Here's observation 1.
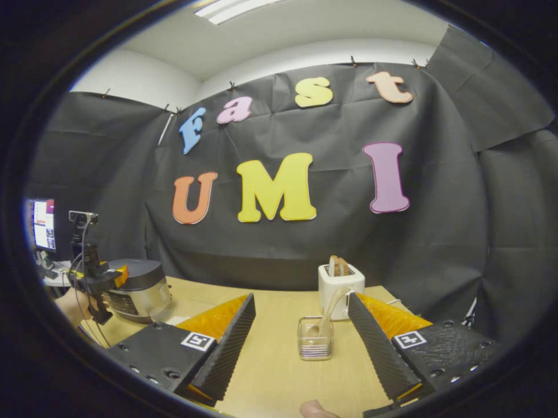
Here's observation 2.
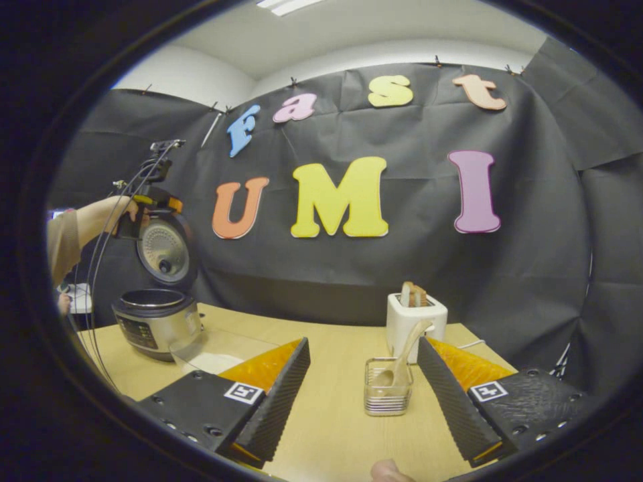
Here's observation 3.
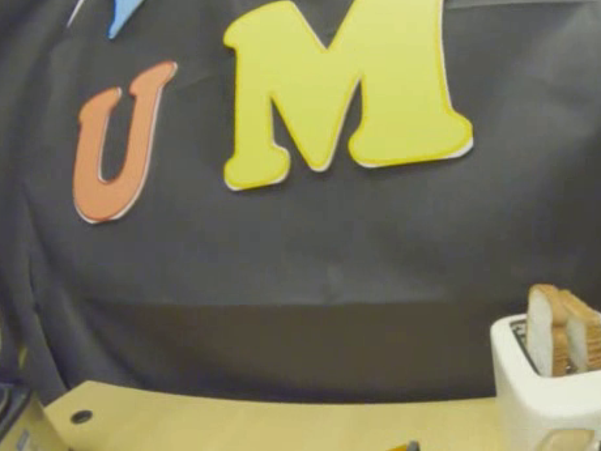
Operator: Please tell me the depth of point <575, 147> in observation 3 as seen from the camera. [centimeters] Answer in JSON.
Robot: {"result_cm": 36.9}
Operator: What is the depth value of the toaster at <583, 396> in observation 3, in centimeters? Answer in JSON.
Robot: {"result_cm": 20.6}
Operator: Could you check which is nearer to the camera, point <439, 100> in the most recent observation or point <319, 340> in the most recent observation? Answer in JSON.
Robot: {"result": "point <439, 100> in the most recent observation"}
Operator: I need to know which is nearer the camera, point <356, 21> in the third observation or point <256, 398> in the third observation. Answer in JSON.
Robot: {"result": "point <356, 21> in the third observation"}
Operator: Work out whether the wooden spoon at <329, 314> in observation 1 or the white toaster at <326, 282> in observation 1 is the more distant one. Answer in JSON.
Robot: {"result": "white toaster"}
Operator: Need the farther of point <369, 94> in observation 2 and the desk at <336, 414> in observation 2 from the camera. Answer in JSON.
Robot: {"result": "point <369, 94> in observation 2"}
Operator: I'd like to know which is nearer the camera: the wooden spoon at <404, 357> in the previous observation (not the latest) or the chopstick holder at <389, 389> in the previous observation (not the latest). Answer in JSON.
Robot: {"result": "chopstick holder"}
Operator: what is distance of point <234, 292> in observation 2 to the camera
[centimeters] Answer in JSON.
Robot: {"result_cm": 92.2}
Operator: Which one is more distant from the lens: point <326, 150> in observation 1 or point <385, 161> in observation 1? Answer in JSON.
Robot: {"result": "point <326, 150> in observation 1"}
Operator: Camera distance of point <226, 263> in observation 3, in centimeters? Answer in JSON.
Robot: {"result_cm": 62.5}
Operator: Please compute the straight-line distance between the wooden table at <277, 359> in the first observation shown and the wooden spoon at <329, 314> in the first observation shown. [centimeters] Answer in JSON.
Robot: {"result_cm": 17.5}
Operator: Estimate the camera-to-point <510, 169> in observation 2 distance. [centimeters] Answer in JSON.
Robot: {"result_cm": 48.0}
